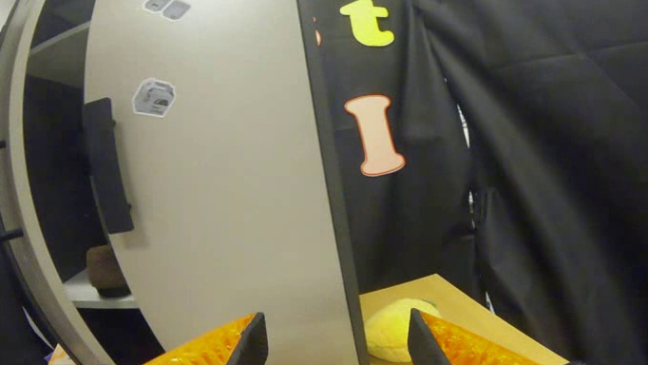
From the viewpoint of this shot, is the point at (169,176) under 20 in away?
yes

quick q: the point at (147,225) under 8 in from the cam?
no

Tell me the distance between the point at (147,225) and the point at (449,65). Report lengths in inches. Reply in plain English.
I get 40.7 in.

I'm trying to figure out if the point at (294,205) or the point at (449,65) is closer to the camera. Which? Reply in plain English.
the point at (294,205)

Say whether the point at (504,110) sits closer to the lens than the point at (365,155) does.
yes

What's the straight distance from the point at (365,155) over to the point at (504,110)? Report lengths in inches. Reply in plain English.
My estimate is 18.7 in.

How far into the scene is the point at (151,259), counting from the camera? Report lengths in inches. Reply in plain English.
The point at (151,259) sits about 10.9 in away.

